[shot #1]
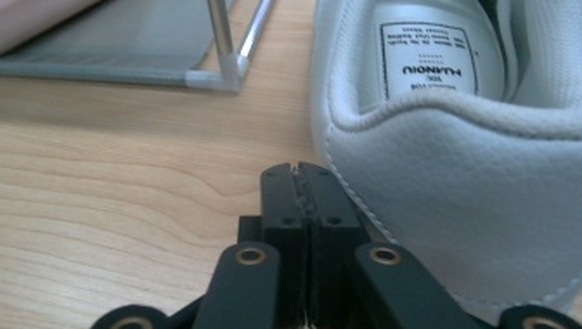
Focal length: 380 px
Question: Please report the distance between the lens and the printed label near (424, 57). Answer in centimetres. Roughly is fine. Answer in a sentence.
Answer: Measured from the camera, the printed label near (424, 57) is 15 centimetres away.

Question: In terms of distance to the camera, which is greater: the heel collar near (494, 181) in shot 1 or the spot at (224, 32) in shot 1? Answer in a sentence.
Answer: Comparing the heel collar near (494, 181) in shot 1 with the spot at (224, 32) in shot 1, the object at greater depth is the spot at (224, 32) in shot 1.

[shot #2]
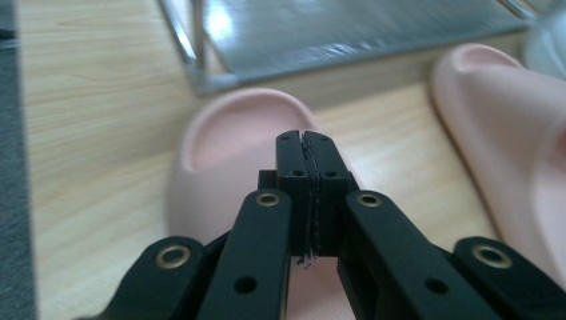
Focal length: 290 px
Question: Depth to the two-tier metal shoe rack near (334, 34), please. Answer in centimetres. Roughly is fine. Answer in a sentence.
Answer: The z-distance from the camera to the two-tier metal shoe rack near (334, 34) is 30 centimetres.

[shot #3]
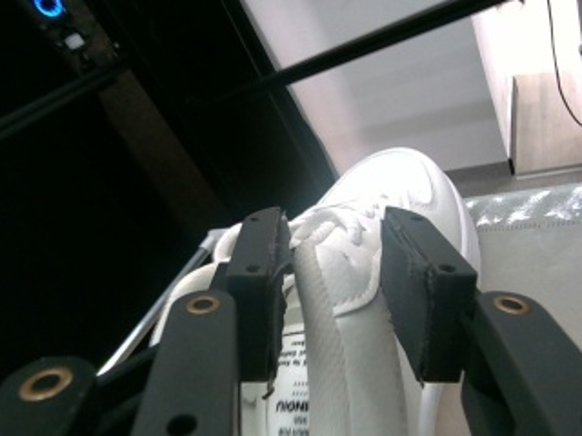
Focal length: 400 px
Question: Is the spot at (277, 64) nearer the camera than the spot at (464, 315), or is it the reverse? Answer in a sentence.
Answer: Out of the spot at (277, 64) and the spot at (464, 315), closest to the camera is the spot at (464, 315).

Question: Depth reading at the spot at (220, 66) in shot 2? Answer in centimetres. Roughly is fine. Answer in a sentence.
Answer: The spot at (220, 66) in shot 2 lies at roughly 25 centimetres from the camera.

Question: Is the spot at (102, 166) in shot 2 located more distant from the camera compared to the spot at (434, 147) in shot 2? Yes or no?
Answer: no

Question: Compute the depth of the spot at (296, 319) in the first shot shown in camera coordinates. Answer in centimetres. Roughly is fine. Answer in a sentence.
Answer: The spot at (296, 319) in the first shot shown appears at a camera distance of 8 centimetres.

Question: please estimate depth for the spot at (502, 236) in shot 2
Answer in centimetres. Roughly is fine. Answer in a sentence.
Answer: The z-distance from the camera to the spot at (502, 236) in shot 2 is 21 centimetres.

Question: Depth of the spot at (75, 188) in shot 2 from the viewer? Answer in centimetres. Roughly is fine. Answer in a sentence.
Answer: In camera coordinates, the spot at (75, 188) in shot 2 has a depth of 18 centimetres.

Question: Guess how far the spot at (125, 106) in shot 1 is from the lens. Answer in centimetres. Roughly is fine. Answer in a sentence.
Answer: The spot at (125, 106) in shot 1 lies at roughly 24 centimetres from the camera.

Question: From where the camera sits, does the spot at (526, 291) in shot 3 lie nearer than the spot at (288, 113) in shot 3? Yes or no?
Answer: yes

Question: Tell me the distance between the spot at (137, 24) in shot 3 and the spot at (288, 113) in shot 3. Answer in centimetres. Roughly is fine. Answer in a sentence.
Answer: In the real scene, the spot at (137, 24) in shot 3 and the spot at (288, 113) in shot 3 are separated by 64 centimetres, point to point.

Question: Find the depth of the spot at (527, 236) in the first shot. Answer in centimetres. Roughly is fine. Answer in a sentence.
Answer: The spot at (527, 236) in the first shot is at a depth of 10 centimetres.

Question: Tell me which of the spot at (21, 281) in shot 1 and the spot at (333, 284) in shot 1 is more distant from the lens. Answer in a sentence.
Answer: Given the spot at (21, 281) in shot 1 and the spot at (333, 284) in shot 1, the farther one from the lens is the spot at (21, 281) in shot 1.

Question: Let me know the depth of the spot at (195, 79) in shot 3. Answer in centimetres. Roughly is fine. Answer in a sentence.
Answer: The spot at (195, 79) in shot 3 lies at roughly 126 centimetres from the camera.

